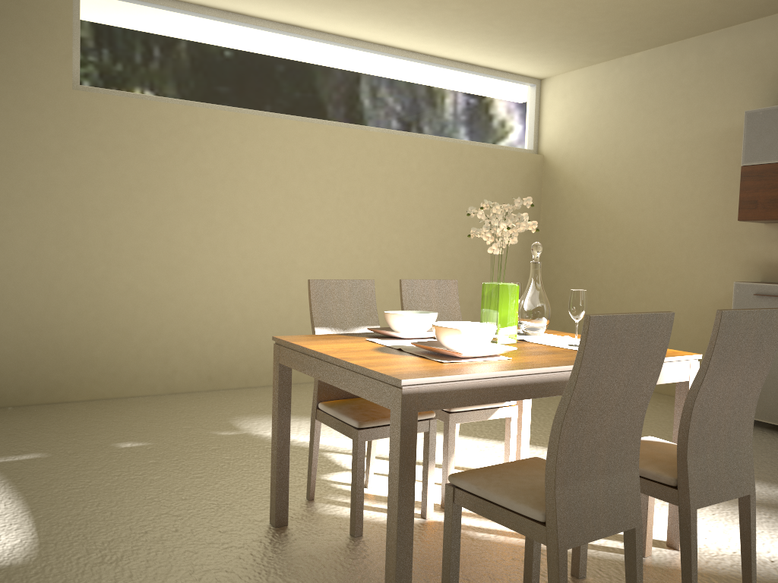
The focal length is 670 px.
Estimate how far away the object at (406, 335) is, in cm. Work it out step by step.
Endpoints: (369, 329), (435, 333)
Real size ≈ 28.5 cm
Size in pixels = √((435 − 369)² + (333 − 329)²) = 66 px
Depth = focal length × real size ÷ size in pixels = 670 × 28.5 ÷ 66 = 289.3 cm
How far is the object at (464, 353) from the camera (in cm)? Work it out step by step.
Endpoints: (412, 344), (516, 348)
Real size ≈ 37.7 cm
Size in pixels = √((516 − 412)² + (348 − 344)²) = 104 px
Depth = focal length × real size ÷ size in pixels = 670 × 37.7 ÷ 104 = 242.9 cm
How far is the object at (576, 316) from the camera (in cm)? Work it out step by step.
Endpoints: (580, 289), (576, 343)
Real size ≈ 22.4 cm
Size in pixels = √((580 − 576)² + (343 − 289)²) = 54 px
Depth = focal length × real size ÷ size in pixels = 670 × 22.4 ÷ 54 = 277.9 cm
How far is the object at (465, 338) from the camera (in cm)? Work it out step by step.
Endpoints: (434, 330), (496, 330)
Real size ≈ 22.2 cm
Size in pixels = 496 − 434 = 62 px
Depth = focal length × real size ÷ size in pixels = 670 × 22.2 ÷ 62 = 239.9 cm
